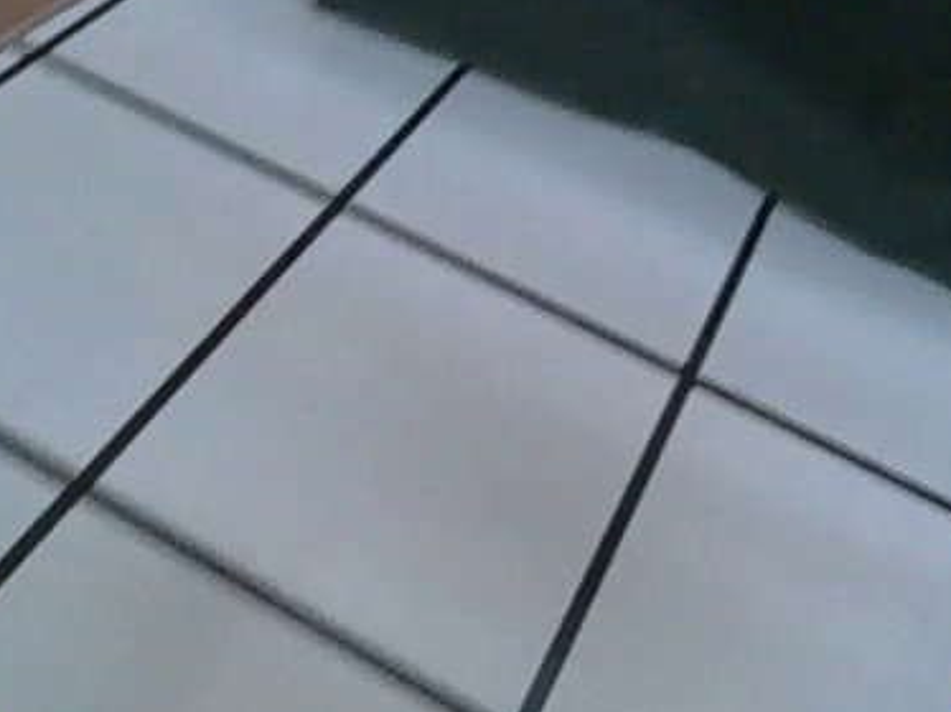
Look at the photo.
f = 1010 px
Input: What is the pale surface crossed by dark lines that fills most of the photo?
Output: It appears to be a white or light grey surface marked with a grid of dark lines, resembling tiles.
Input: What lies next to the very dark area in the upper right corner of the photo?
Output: The pale, lined surface
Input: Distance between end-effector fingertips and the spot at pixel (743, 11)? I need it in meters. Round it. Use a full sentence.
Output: The Euclidean distance from the gripper fingertips to the spot at pixel (743, 11) is 0.22 m.
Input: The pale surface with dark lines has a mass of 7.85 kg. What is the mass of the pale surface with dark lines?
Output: The mass of the pale surface with dark lines is 7.85 kg.
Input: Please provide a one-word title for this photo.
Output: Grid
